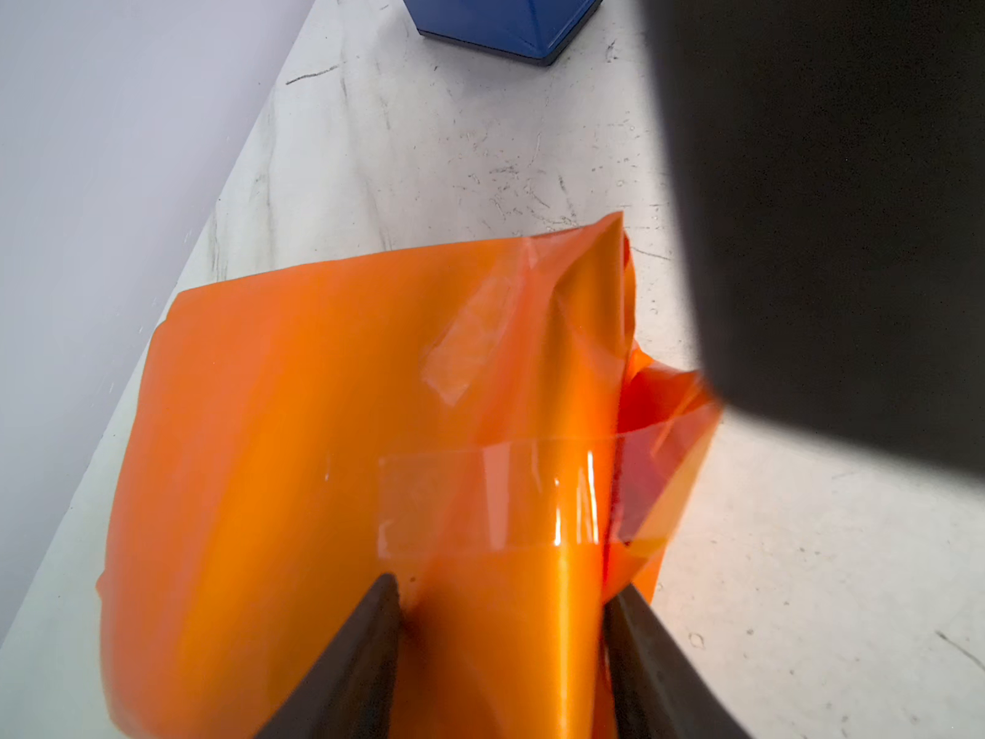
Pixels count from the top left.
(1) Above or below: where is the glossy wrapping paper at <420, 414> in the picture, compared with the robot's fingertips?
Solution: Above
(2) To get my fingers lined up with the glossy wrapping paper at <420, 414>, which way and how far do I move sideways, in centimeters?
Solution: Left by 2.3 cm
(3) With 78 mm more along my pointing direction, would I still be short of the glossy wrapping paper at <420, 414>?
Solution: No
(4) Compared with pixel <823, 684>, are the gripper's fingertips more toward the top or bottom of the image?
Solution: Top
